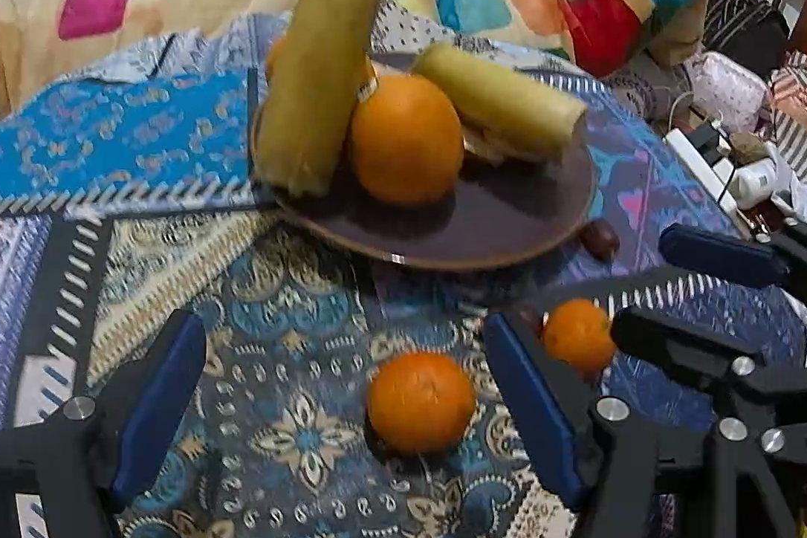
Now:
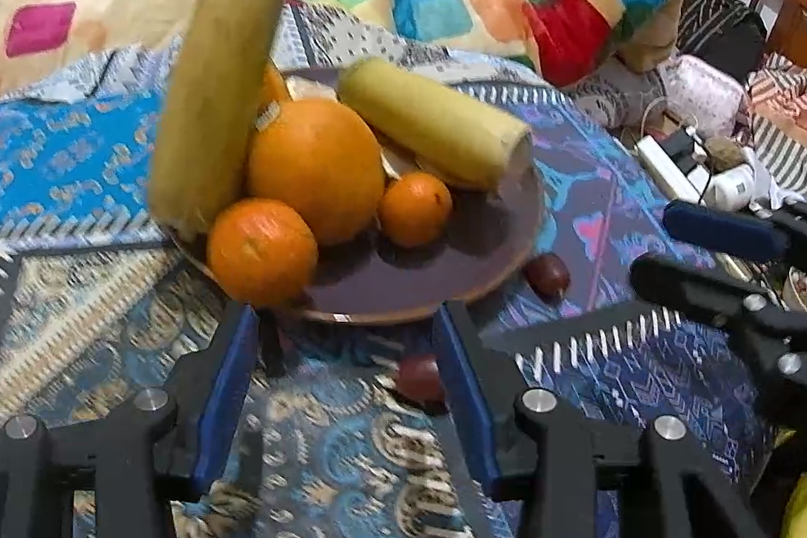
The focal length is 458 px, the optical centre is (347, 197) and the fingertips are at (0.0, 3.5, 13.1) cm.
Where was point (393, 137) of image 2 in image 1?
[465, 114]
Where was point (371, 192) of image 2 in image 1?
[454, 160]
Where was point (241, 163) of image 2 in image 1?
[345, 131]
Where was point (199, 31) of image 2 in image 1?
[308, 12]
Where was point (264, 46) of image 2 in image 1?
[367, 26]
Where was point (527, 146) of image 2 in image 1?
[582, 125]
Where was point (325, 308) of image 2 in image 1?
[421, 257]
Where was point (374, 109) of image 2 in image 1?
[450, 89]
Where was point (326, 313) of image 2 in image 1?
[423, 260]
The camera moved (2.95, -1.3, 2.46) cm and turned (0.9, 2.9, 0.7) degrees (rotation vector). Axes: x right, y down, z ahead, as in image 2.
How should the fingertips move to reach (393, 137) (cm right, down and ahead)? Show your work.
In image 1: (465, 114)
Lens distortion: too large to triangulate
Depth ≈ 22.3 cm
Right of the camera = (x − centre x) × depth ÷ focal length = (393 − 347) × 22.3 ÷ 458 = 2.2 cm
Down from the camera = (y − centre y) × depth ÷ focal length = (137 − 197) × 22.3 ÷ 458 = -2.9 cm
Offset = (right, down, depth) − fingertips = (2.2, -2.9, 22.3) − (0.0, 3.5, 13.1) = (2.2, -6.4, 9.2) cm
Between the fingers? no
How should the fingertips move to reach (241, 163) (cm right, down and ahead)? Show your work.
In image 1: (345, 131)
Lens distortion: small
Without the rotation = (345, 131) rotated by (-0.9, -2.9, -0.7) degrees = (321, 138)
Disparity in x = 321 − 241 = 80 px
Pixels from centre = 321 − 347 = -26 px
Depth = (focal length × move right − pixels from centre × move ahead) ÷ disparity = (458 × 2.95 − (-26) × 2.46) ÷ 80 = (1351.1 − (-63.96)) ÷ 80 = 1415.06 ÷ 80 = 17.7 cm
Right of the camera = (x − centre x) × depth ÷ focal length = (241 − 347) × 17.7 ÷ 458 = -4.1 cm
Down from the camera = (y − centre y) × depth ÷ focal length = (163 − 197) × 17.7 ÷ 458 = -1.3 cm
Offset = (right, down, depth) − fingertips = (-4.1, -1.3, 17.7) − (0.0, 3.5, 13.1) = (-4.1, -4.8, 4.6) cm
Between the fingers? no
